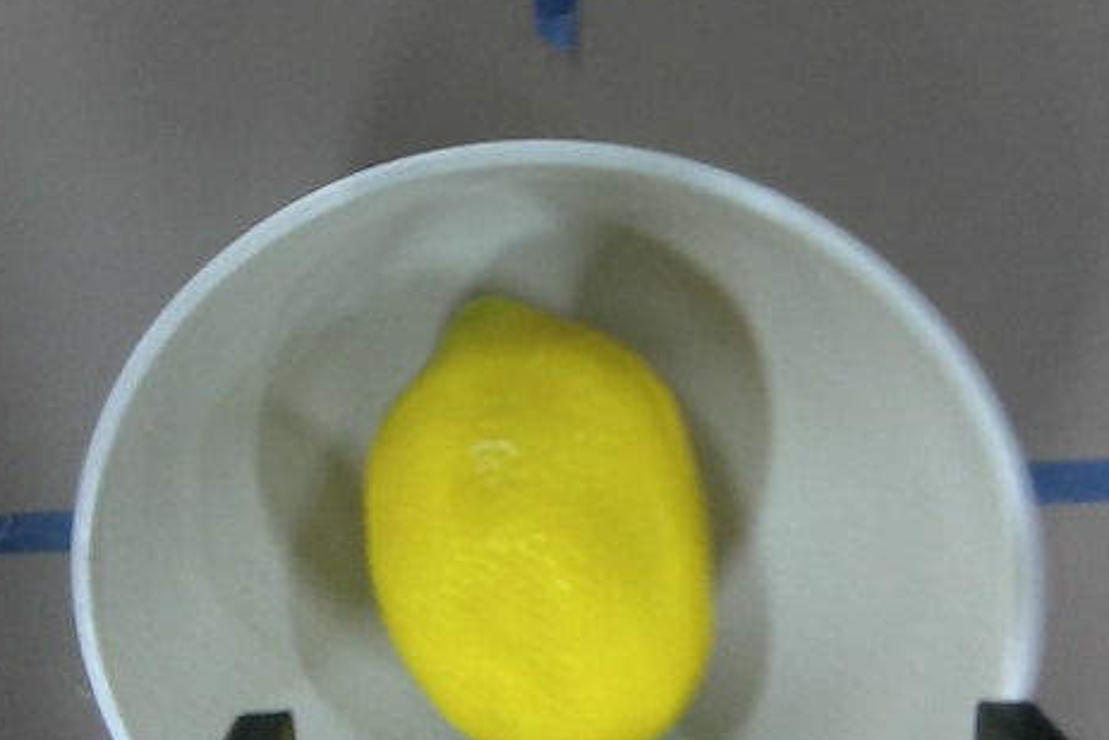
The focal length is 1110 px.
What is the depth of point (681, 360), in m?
0.233
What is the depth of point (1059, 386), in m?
0.227
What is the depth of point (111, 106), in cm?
23.0
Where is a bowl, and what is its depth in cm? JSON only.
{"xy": [865, 477], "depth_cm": 21.1}
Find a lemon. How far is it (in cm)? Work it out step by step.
Location: (542, 532)
Endpoints: (474, 739), (614, 342)
Size in pixels = sqrt((614 - 474)^2 + (739 - 342)^2) = 421 px
Physical size ≈ 7.5 cm
Distance from the camera = focal length * physical size / size in pixels = 1110 * 7.5 / 421 = 19.8 cm
